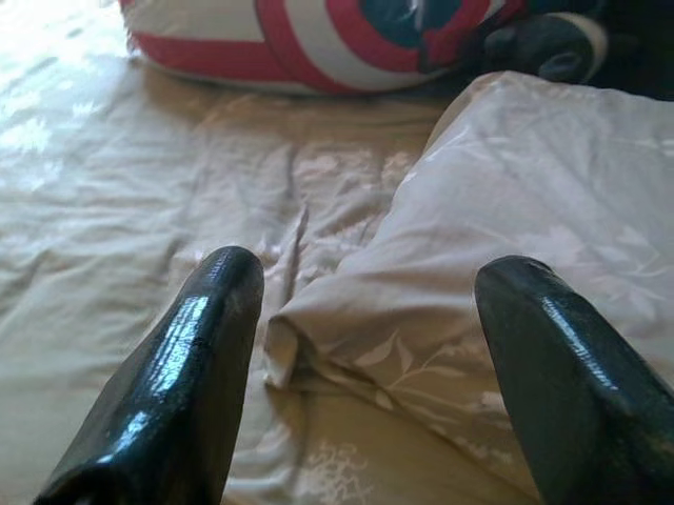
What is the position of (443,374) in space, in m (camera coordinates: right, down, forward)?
(0.081, 0.093, 0.334)

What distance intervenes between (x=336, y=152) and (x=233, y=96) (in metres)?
0.232

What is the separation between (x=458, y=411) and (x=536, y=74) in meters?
0.575

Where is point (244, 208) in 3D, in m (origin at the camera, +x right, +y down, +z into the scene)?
(-0.126, -0.061, 0.552)

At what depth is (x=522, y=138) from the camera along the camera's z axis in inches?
21.43

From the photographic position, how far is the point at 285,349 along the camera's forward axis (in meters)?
0.371

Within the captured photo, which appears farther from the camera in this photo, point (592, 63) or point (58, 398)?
point (592, 63)

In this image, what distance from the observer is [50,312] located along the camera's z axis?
1.359 ft

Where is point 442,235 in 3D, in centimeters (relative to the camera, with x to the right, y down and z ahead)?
(9.4, -1.9, 39.2)

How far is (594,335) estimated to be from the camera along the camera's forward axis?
0.222 ft

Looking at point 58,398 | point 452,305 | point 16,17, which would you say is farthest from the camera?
point 16,17

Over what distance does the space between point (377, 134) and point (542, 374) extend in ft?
2.215

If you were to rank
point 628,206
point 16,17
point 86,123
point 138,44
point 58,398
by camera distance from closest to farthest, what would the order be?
1. point 58,398
2. point 628,206
3. point 86,123
4. point 138,44
5. point 16,17

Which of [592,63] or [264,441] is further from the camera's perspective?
[592,63]

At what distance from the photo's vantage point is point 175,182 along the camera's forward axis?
577mm

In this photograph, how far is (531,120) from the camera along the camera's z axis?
0.580 m

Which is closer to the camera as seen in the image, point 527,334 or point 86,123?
point 527,334

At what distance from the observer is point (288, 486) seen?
1.099 ft

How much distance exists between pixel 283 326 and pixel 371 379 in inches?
3.50

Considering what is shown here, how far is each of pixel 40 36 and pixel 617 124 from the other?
40.48 inches

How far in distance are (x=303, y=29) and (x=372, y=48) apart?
0.369 ft

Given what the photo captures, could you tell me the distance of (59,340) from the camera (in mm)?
396

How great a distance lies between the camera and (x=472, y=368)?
32.2 cm
